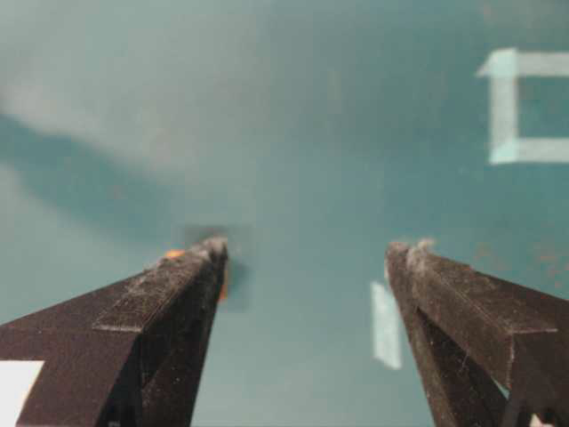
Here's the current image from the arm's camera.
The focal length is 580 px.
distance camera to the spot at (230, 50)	30.8 centimeters
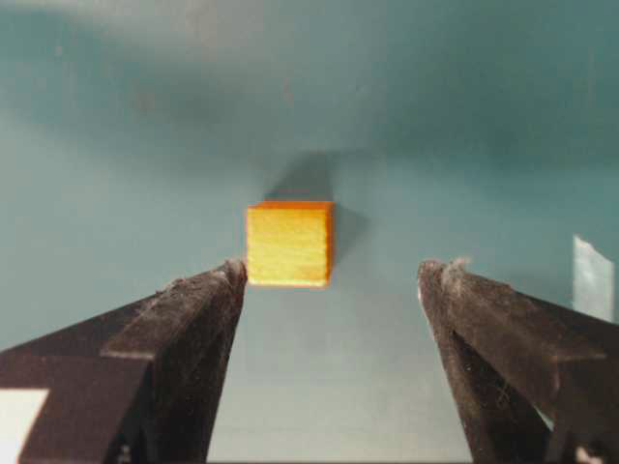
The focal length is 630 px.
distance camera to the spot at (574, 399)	9.0 centimeters
